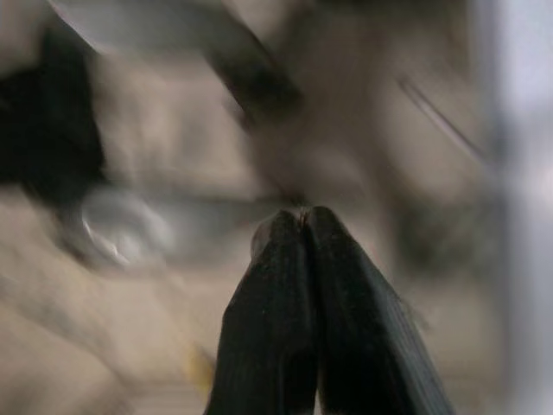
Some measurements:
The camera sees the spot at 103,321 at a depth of 104.1 centimeters.
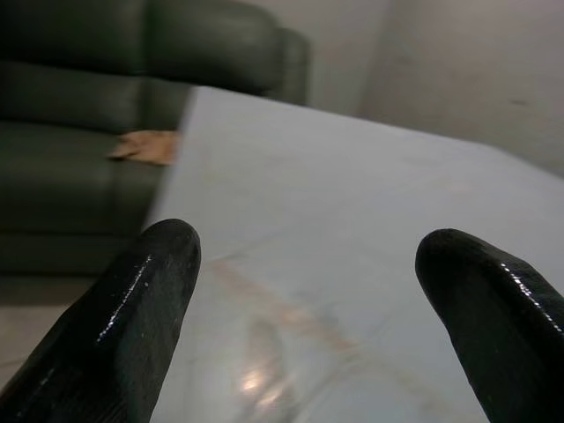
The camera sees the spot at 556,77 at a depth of 83.2 centimeters.
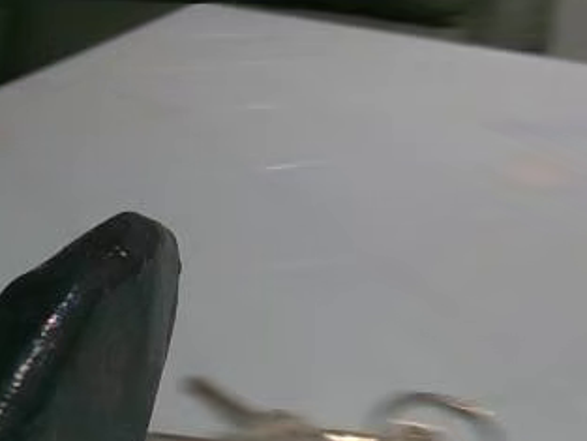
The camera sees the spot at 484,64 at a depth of 85.6 centimeters.
